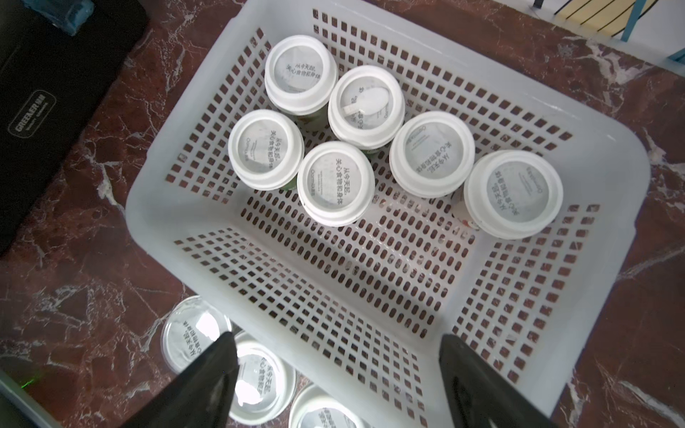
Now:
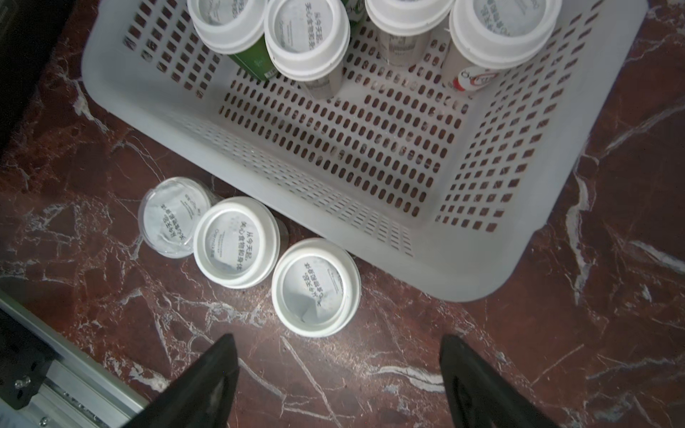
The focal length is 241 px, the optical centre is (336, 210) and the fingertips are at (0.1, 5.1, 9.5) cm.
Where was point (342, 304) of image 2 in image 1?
out of view
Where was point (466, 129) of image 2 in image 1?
[473, 259]
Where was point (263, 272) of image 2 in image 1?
[280, 408]
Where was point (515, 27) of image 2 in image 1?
[521, 205]
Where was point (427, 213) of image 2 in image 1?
[434, 336]
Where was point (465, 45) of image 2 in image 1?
[478, 217]
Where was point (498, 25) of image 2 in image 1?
[506, 200]
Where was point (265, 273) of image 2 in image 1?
[282, 409]
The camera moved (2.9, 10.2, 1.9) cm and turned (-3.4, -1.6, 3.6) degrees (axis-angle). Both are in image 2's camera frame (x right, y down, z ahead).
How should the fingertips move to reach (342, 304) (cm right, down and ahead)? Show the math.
In image 1: out of view, so can't triangulate
Depth by eye ≈ 18.2 cm
Right of the camera ≈ 0.5 cm
Down from the camera ≈ 6.7 cm
Offset = (right, down, depth) − fingertips = (0.5, 6.7, 18.2) − (0.1, 5.1, 9.5) = (0.4, 1.6, 8.7) cm
Would the fingertips close on that exact spot? no
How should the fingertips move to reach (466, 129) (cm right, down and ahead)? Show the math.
In image 1: (473, 259)
Lens distortion: small, but non-square pixels can throw off triangulation
Depth by eye ≈ 24.4 cm
Right of the camera ≈ 13.2 cm
Down from the camera ≈ -7.7 cm
Offset = (right, down, depth) − fingertips = (13.2, -7.7, 24.4) − (0.1, 5.1, 9.5) = (13.1, -12.8, 14.9) cm
Would the fingertips close on that exact spot? no
